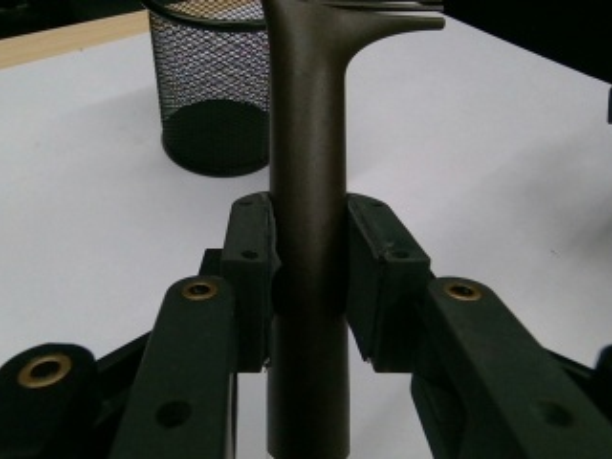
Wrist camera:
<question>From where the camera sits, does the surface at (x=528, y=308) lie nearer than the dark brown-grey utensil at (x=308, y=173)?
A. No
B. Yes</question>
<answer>A</answer>
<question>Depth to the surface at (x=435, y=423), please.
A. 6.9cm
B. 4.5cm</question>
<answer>A</answer>
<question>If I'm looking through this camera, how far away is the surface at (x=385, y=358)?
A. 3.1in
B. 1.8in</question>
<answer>A</answer>
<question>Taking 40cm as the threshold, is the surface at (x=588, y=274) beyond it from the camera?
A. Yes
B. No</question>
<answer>B</answer>
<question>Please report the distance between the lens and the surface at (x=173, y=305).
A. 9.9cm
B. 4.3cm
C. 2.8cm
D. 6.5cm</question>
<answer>D</answer>
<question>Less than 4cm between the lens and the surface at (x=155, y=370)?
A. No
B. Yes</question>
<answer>A</answer>
